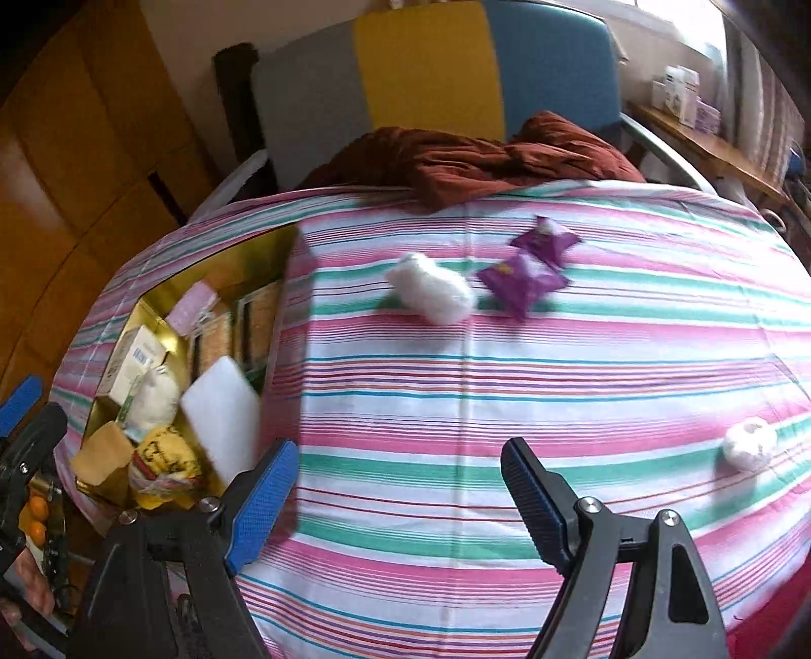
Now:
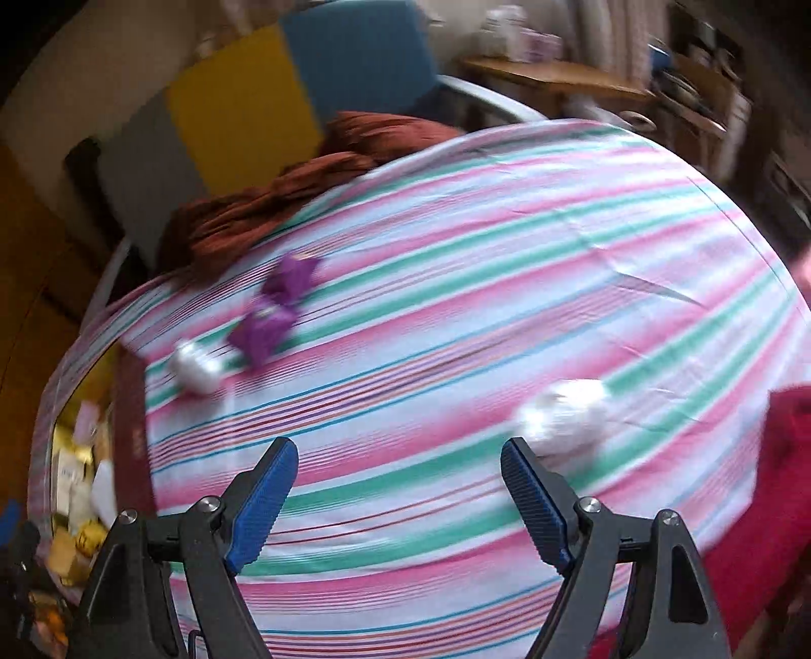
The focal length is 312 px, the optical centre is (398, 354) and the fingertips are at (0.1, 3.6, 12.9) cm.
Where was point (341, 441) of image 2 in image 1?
[606, 420]
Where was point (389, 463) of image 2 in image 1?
[644, 451]
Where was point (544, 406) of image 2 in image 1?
[750, 432]
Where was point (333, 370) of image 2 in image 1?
[598, 349]
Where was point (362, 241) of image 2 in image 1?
[602, 241]
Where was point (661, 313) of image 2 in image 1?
[791, 395]
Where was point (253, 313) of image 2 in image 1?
[521, 260]
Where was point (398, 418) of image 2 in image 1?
[652, 412]
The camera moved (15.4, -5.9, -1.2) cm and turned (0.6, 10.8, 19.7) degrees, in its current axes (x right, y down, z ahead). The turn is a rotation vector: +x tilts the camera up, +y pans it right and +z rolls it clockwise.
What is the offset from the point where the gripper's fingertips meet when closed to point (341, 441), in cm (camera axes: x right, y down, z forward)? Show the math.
Match in image 1: (606, 420)
Lens distortion: too large to triangulate
Estimated depth ~ 21.0 cm
Right of the camera ~ -4.0 cm
Down from the camera ~ 6.1 cm
From the fingertips = (right, down, depth) - fingertips = (-4.0, 6.1, 21.0) - (0.1, 3.6, 12.9) = (-4.1, 2.5, 8.1) cm
Between the fingers? no
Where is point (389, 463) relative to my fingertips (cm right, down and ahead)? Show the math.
Match in image 1: (644, 451)
Lens distortion: too large to triangulate
Estimated depth ~ 19.6 cm
Right of the camera ~ -0.6 cm
Down from the camera ~ 7.1 cm
From the fingertips = (right, down, depth) - fingertips = (-0.6, 7.1, 19.6) - (0.1, 3.6, 12.9) = (-0.7, 3.5, 6.7) cm
Between the fingers? no
